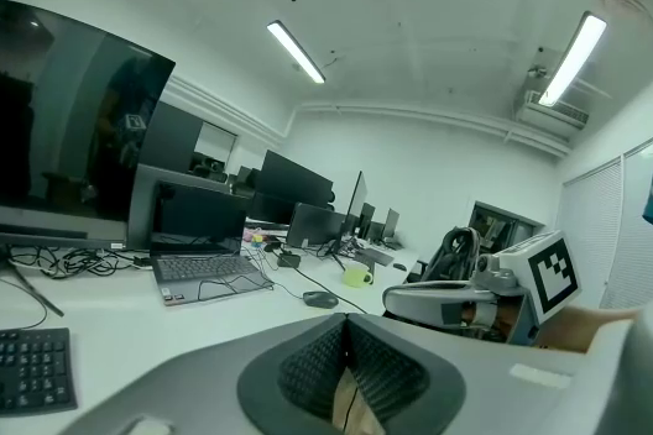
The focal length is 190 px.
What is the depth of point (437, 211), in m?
2.559
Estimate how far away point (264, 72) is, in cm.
256.9
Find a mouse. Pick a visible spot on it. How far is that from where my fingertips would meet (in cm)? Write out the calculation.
Where the fingertips would meet: pixel (356, 311), depth ~ 11.0 cm
Mouse: pixel (320, 299), depth ~ 52.5 cm
Ahead = object depth - fingertip depth = 52.5 - 11.0 = 41.5 cm
Right of the fingertips ~ -7.5 cm
Down from the fingertips ~ 16.5 cm
Distance = sqrt(ahead**2 + right**2 + down**2) = sqrt(41.5**2 + (-7.5)**2 + 16.5**2) = 45.3 cm
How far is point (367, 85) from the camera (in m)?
2.764
